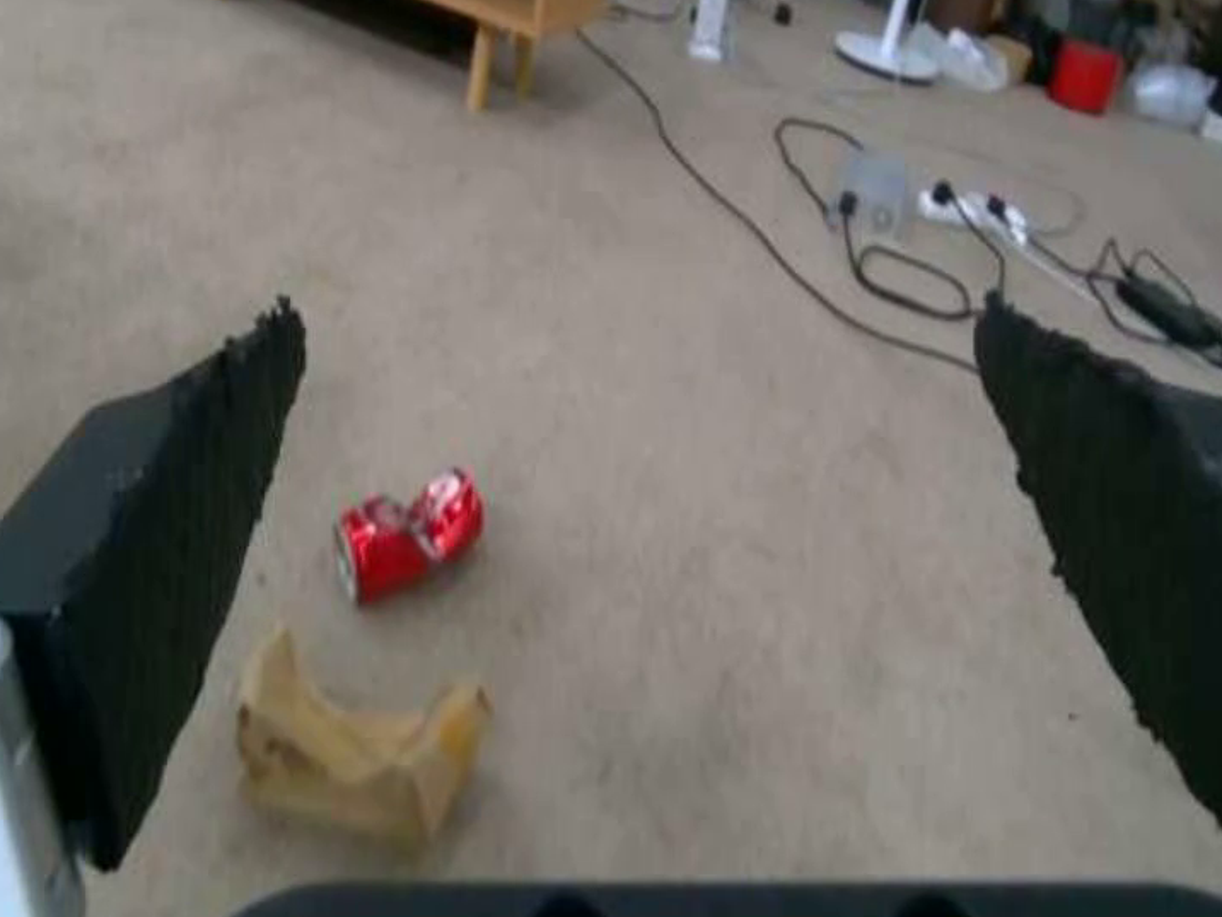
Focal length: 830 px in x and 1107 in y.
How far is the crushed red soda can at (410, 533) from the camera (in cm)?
68.9
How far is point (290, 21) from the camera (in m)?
1.808
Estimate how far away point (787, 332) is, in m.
1.179
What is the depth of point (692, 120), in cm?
181.4
